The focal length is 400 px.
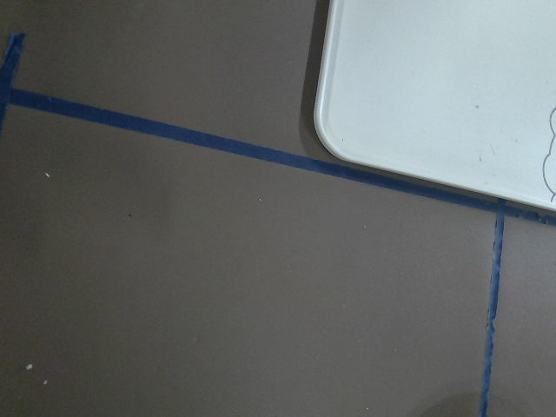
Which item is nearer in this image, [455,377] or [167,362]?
[167,362]

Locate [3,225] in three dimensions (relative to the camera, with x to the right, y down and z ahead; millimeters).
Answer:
(-161, 9, 235)

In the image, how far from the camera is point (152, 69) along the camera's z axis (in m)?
0.27

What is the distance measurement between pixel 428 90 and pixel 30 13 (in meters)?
0.30

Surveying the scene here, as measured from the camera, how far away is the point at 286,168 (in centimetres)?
29.9

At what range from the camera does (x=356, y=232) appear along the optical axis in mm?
317

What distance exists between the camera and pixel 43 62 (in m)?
0.25

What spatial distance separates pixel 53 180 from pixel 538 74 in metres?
0.44

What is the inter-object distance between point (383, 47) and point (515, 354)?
0.30 m

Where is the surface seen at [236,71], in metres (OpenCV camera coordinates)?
(-0.030, -0.100, 0.290)

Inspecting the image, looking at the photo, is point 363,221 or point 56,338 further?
point 363,221

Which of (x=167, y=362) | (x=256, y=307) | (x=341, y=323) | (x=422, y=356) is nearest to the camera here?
(x=167, y=362)

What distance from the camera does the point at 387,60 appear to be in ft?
1.10

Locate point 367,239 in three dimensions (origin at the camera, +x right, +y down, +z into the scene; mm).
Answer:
(70, 23, 320)

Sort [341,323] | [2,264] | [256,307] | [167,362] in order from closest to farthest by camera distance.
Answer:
[2,264]
[167,362]
[256,307]
[341,323]

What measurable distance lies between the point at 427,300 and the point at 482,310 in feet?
0.20

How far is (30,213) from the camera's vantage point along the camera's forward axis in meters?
0.24

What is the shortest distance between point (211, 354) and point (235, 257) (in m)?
0.07

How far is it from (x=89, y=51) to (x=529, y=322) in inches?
16.88

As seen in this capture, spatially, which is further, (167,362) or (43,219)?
(167,362)

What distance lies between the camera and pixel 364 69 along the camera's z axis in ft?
1.07

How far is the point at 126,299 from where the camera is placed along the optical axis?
257mm

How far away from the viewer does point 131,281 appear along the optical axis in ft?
0.85
